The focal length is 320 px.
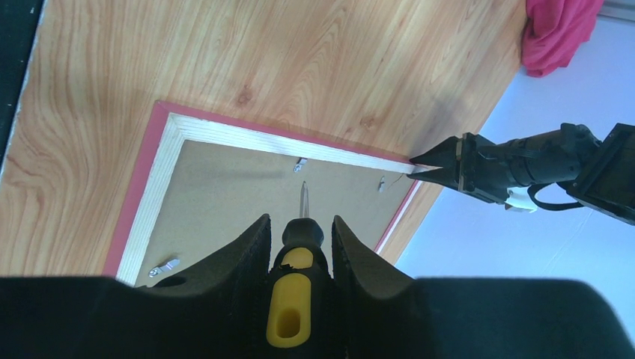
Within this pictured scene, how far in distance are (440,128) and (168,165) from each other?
17.23 inches

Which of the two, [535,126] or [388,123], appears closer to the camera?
[388,123]

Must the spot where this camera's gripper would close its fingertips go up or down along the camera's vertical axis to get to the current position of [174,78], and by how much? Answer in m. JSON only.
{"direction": "up", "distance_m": 0.078}

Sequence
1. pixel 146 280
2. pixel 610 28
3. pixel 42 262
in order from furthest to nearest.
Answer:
1. pixel 610 28
2. pixel 146 280
3. pixel 42 262

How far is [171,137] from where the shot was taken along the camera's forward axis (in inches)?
7.35

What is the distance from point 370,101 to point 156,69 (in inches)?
8.66

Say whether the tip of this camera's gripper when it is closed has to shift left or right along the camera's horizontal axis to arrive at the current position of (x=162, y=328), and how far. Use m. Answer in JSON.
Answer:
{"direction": "left", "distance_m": 0.016}

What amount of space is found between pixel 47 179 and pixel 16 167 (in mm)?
15

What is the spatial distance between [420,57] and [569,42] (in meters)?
0.40

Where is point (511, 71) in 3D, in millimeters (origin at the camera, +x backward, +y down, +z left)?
(-614, -204, -379)

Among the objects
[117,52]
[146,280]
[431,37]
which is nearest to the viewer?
[117,52]

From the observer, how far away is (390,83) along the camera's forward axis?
13.79 inches

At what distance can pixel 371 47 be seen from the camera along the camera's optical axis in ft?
0.98

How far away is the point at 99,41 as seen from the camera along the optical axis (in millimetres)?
155

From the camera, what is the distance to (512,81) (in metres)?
0.68

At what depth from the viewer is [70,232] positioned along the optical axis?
0.630ft

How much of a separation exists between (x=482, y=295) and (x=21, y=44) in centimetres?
19.0

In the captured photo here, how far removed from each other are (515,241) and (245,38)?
0.67 m

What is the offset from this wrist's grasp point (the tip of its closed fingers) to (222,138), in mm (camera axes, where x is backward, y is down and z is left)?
(-67, -46, 56)

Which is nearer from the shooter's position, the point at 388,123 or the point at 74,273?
the point at 74,273

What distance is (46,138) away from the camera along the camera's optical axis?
0.16 meters

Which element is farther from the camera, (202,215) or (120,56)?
(202,215)

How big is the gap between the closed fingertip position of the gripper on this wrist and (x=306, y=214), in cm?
19.6

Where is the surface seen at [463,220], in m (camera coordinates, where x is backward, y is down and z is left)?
(-0.708, 0.094, -0.328)

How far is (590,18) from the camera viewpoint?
1.778 feet

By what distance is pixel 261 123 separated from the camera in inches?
10.03

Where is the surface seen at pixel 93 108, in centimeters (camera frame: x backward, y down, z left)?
(-16.8, -3.7, 11.6)
